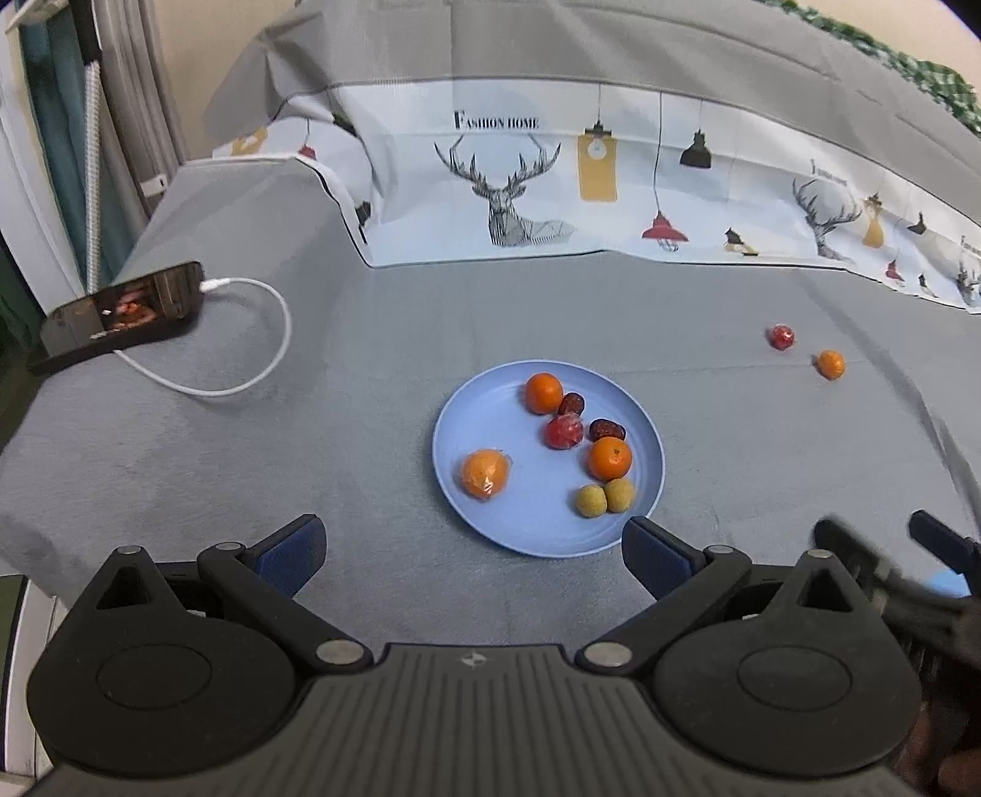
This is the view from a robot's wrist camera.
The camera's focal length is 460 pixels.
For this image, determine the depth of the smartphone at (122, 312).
25.3 cm.
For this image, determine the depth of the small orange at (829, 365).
45.2 cm.
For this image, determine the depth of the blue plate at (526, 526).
34.8 cm.
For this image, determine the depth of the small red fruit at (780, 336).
48.0 cm.
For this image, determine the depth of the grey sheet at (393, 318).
49.8 cm.
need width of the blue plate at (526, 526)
19.7 cm.
